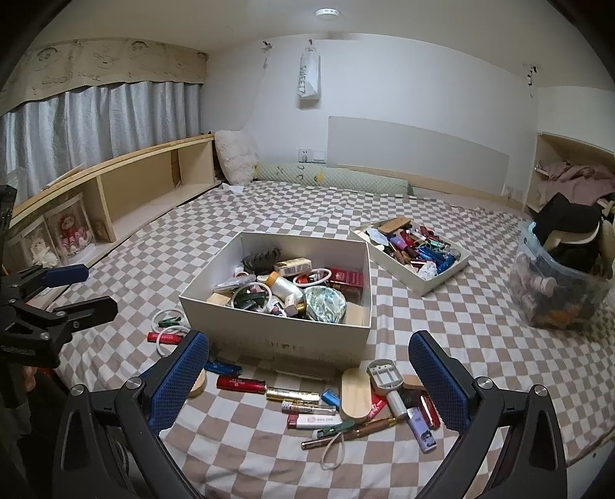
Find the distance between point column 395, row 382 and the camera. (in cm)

From the lens, point column 395, row 382 is about 31.6 cm away.

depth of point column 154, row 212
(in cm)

Point column 154, row 212 appears at a camera distance of 84.4 cm.

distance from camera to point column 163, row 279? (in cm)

The camera sees point column 163, row 279 at a depth of 53.7 cm.

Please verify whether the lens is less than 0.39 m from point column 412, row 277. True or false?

False

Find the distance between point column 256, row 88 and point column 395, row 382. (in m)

The straight-line distance between point column 256, row 88 and point column 395, row 382 is 1.561 m.

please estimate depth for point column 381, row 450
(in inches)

Point column 381, row 450 has a depth from the camera of 9.3 in.

